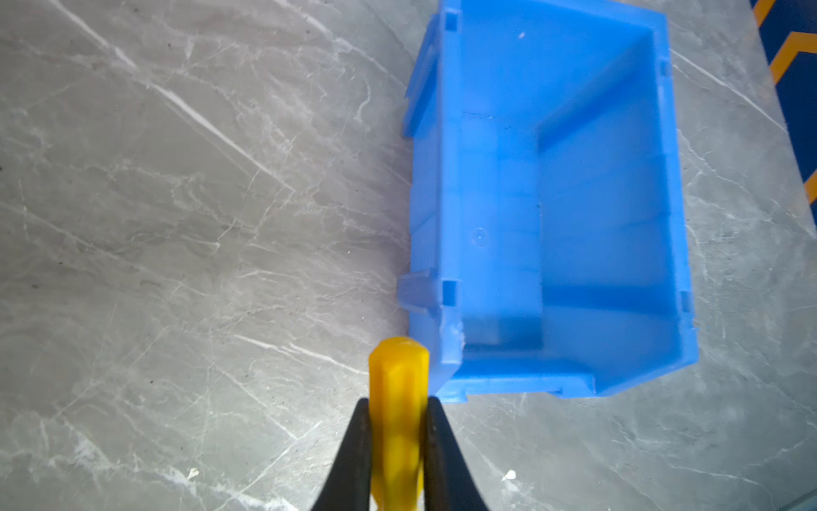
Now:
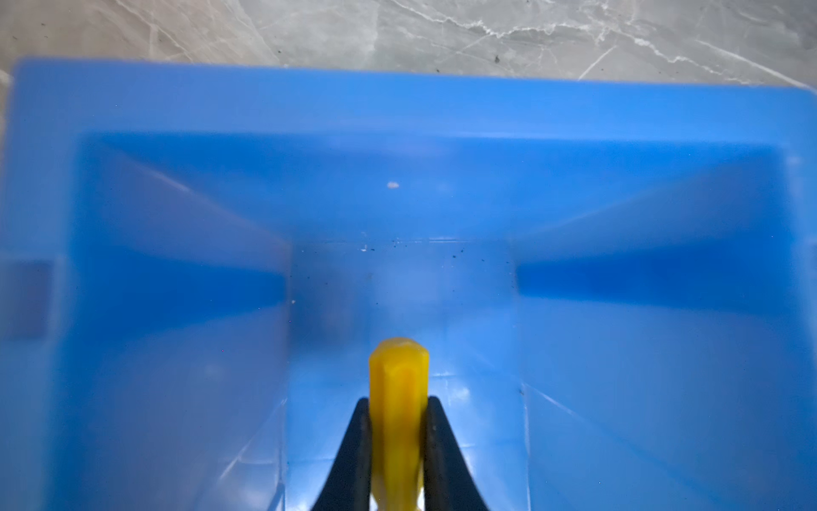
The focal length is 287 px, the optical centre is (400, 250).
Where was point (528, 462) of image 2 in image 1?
[542, 242]
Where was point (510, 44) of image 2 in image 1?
hidden
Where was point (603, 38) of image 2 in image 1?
hidden
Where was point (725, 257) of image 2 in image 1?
[637, 72]
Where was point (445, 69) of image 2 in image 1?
hidden
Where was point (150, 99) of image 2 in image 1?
out of view
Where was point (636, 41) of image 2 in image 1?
hidden
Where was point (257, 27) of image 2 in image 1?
out of view
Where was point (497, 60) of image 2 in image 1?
hidden
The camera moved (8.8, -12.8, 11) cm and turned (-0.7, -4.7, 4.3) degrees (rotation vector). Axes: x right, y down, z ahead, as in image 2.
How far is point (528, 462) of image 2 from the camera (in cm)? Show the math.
In image 1: (542, 242)
Lens distortion: small, but non-square pixels can throw off triangulation
Depth by eye ≈ 15.4 cm
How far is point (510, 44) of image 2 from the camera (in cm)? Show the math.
In image 1: hidden, so can't triangulate
Depth by eye ≈ 18.6 cm
